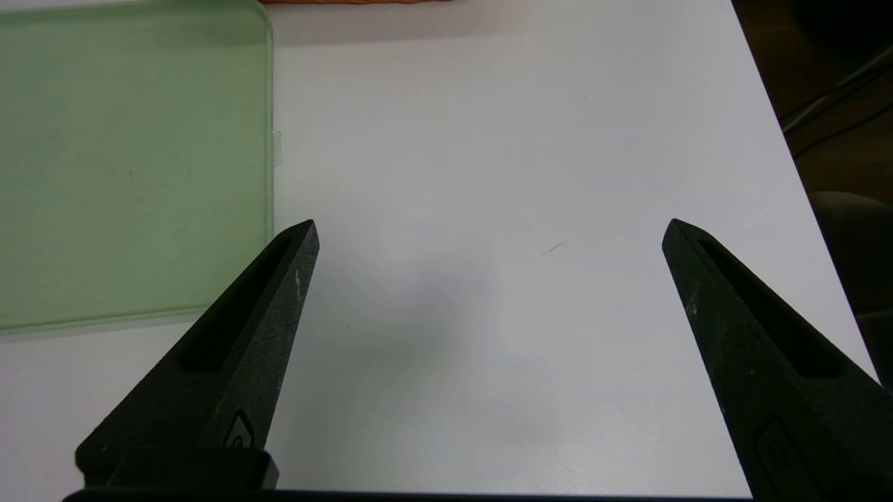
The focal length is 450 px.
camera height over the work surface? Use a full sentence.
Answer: The camera is 12.1 inches above the work surface.
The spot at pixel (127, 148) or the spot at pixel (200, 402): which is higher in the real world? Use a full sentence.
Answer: Of the spot at pixel (127, 148) and the spot at pixel (200, 402), the spot at pixel (200, 402) is higher.
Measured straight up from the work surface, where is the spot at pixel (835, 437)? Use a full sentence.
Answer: Relative to the work surface, the height of the spot at pixel (835, 437) is 9.4 inches.
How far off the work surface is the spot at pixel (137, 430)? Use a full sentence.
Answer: Measured up from the work surface, the spot at pixel (137, 430) is at 9.5 inches.
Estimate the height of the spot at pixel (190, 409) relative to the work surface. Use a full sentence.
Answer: The spot at pixel (190, 409) is 9.4 inches above the work surface.
